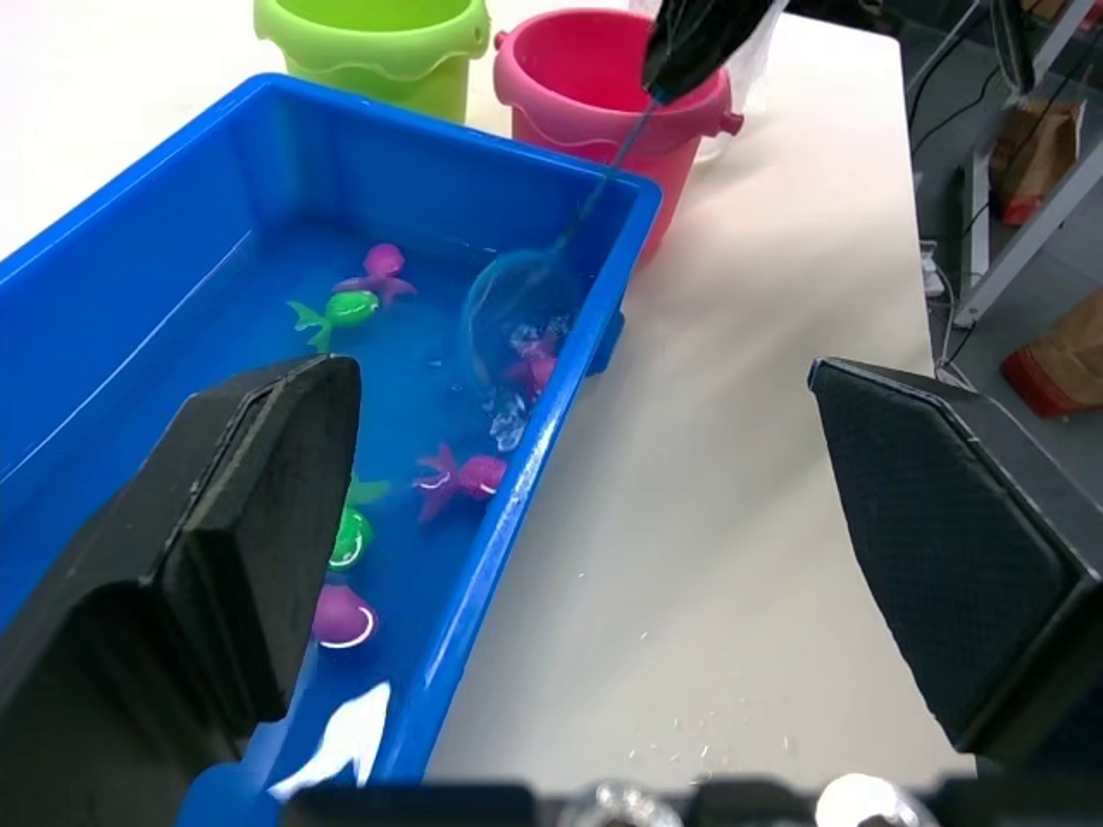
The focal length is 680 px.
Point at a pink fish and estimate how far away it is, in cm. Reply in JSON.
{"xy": [476, 481], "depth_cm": 23.2}
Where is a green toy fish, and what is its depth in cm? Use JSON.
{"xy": [350, 309], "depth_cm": 28.0}
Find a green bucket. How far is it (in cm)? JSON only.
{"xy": [400, 52], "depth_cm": 29.3}
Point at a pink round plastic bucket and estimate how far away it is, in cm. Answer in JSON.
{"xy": [569, 68], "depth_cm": 33.9}
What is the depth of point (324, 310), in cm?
28.6
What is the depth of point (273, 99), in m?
0.284
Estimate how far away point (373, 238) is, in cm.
31.9
